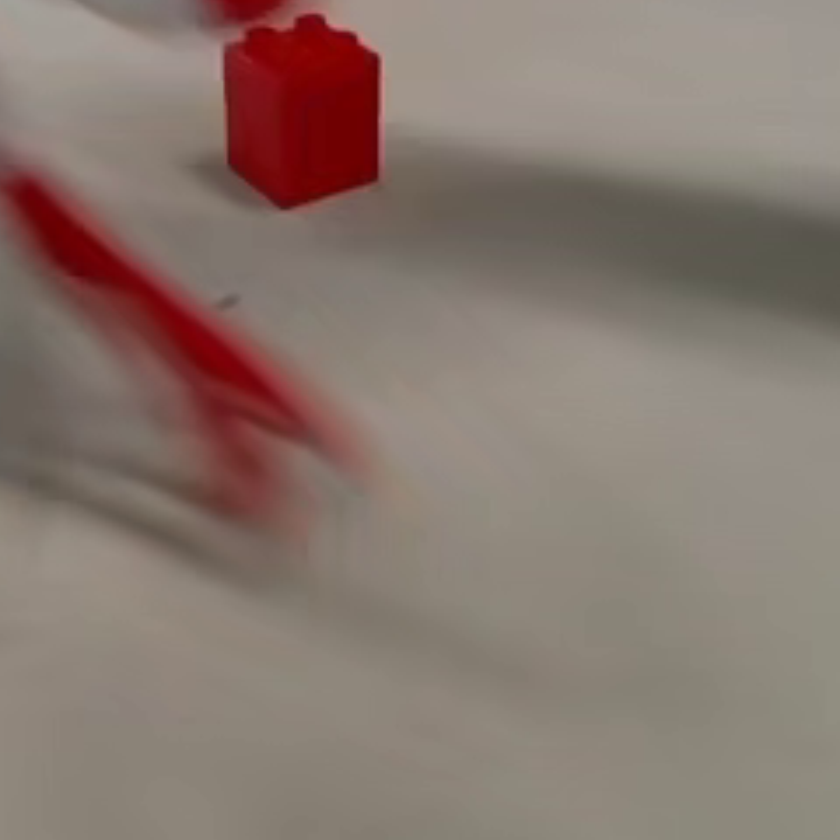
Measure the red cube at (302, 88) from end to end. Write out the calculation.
Physical span ≈ 4.9 cm
Opposite edges: (302, 19), (302, 201)
Span in the image = 201 − 19 = 182 px
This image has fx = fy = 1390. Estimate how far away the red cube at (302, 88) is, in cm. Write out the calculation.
Depth = focal length × physical span / span in the image = 1390 × 4.9 / 182 = 37.4 cm
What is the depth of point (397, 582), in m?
0.237
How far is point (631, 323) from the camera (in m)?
0.307
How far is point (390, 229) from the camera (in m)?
0.347
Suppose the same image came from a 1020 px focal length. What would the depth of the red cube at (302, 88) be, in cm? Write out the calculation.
Depth = focal length × physical span / span in the image = 1020 × 4.9 / 182 = 27.5 cm
